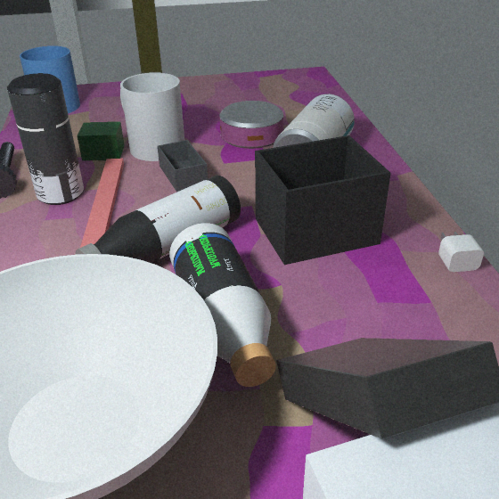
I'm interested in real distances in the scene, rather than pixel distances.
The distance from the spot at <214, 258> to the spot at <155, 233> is 8.7 cm.
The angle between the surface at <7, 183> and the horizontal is 90 degrees.
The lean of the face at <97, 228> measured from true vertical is 90 degrees.
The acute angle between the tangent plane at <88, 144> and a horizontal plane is 90 degrees.
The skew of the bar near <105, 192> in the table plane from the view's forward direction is 3 degrees.
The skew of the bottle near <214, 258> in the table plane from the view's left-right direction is 71 degrees.
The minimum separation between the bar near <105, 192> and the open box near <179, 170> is 4.5 cm.
